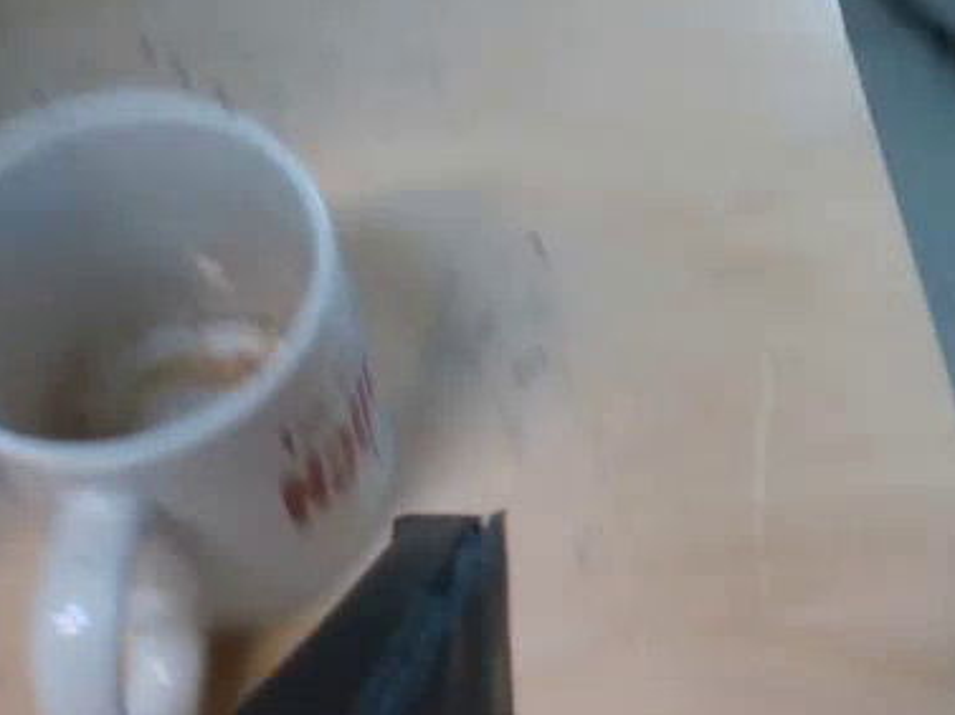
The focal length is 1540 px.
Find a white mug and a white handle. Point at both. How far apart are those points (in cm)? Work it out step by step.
White mug: at (130, 254), depth: about 35.9 cm
White handle: at (117, 637), depth: about 28.5 cm
Gap across the image: about 7.5 cm
Depth gap = 35.9 - 28.5 = 7.4 cm
Straight-line distance = sqrt(gap across the image^2 + depth gap^2) = sqrt(7.5^2 + 7.4^2) = 10.5 cm
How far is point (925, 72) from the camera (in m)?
1.397
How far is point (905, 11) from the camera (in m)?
1.402
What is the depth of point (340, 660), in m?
0.097
